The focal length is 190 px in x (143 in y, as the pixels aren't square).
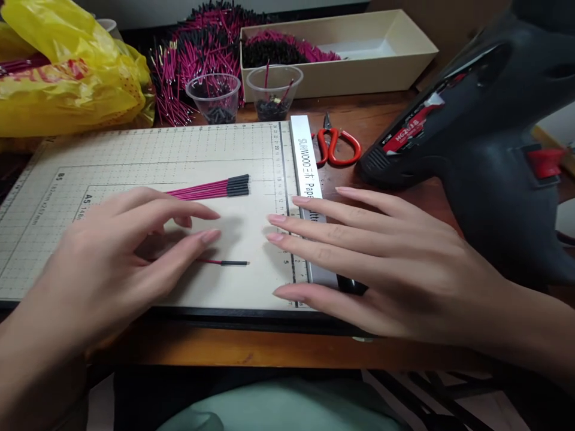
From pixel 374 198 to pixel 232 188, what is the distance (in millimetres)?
110

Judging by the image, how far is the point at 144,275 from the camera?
8.6 cm

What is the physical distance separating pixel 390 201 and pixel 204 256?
14.1cm

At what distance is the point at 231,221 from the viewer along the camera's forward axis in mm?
154

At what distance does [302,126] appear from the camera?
0.20 meters

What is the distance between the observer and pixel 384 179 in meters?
0.22

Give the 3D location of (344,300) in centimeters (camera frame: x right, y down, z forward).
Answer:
(2.8, 6.1, 10.9)

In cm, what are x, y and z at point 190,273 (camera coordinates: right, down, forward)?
(-7.5, 6.0, 13.1)

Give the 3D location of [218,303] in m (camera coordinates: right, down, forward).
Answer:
(-0.051, 0.085, 0.127)

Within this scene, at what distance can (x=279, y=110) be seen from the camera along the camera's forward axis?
24.8cm

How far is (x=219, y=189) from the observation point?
0.538ft

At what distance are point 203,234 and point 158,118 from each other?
0.29 m

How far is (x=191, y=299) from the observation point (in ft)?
0.41

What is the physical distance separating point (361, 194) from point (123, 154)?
24.0 cm

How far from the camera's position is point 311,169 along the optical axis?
0.18 m

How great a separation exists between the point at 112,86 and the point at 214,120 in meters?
0.11

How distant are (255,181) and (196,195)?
58 mm

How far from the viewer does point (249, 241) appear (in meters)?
0.15
